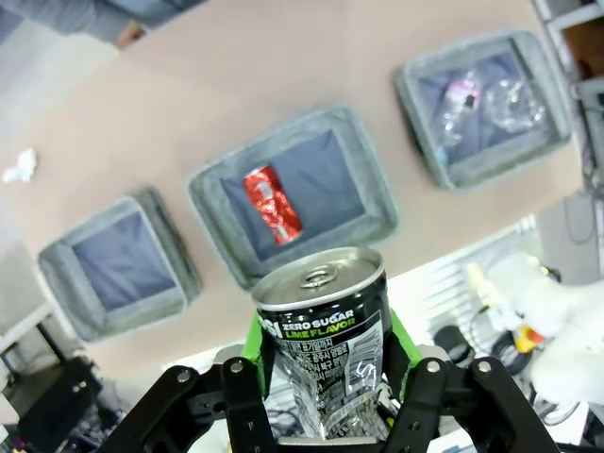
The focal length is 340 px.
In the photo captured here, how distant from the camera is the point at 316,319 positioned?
10.6 centimetres

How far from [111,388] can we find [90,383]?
0.815 ft

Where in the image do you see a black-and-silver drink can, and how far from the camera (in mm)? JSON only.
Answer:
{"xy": [323, 326], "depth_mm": 106}

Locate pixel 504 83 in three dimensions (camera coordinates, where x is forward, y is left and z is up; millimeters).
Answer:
(503, -373, 277)

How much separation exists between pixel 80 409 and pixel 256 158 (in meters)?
1.733

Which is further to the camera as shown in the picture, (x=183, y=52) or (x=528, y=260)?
(x=528, y=260)

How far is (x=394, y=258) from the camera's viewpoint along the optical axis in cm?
60.9

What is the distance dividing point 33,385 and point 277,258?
1.826 m

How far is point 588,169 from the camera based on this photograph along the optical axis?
53.78 inches

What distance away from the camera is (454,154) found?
21.63 inches

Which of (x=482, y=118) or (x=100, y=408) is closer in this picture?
(x=482, y=118)

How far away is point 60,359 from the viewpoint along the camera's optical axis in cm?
163.8

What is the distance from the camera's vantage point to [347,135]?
53.8 centimetres

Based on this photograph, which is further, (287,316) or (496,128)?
(496,128)

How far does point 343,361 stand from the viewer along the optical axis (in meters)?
0.110

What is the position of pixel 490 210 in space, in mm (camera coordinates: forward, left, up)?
(581, -361, 49)

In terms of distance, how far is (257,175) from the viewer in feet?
1.727

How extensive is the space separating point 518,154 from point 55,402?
2018mm
